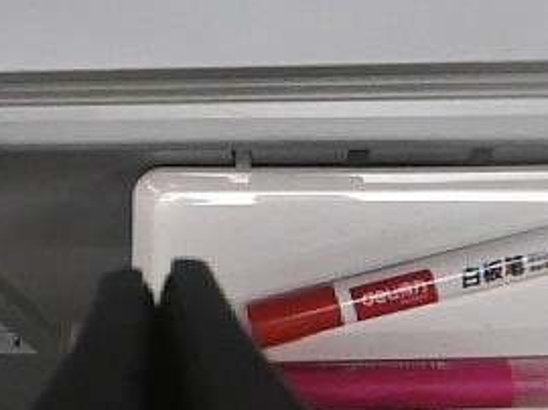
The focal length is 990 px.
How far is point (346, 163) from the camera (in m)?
0.354
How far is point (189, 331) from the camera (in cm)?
9.5
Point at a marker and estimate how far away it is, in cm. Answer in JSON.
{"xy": [453, 382], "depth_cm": 32.3}
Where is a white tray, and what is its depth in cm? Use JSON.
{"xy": [272, 230], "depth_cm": 35.6}
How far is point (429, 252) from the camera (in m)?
0.347
